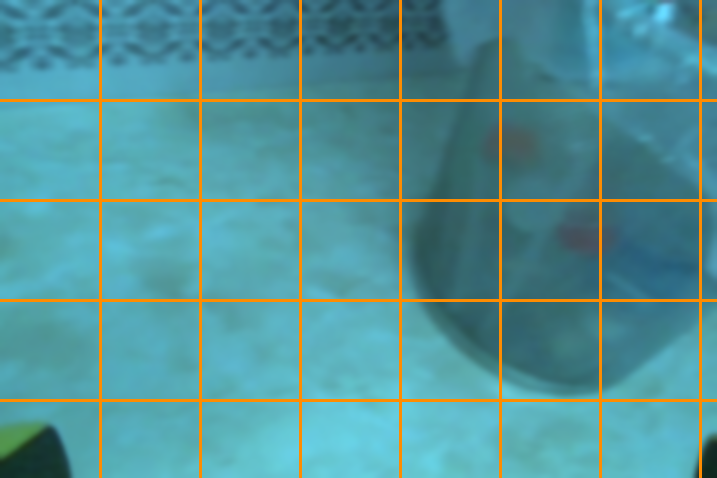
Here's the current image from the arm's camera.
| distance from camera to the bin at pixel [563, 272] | 38.4 cm |
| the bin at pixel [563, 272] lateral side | right |
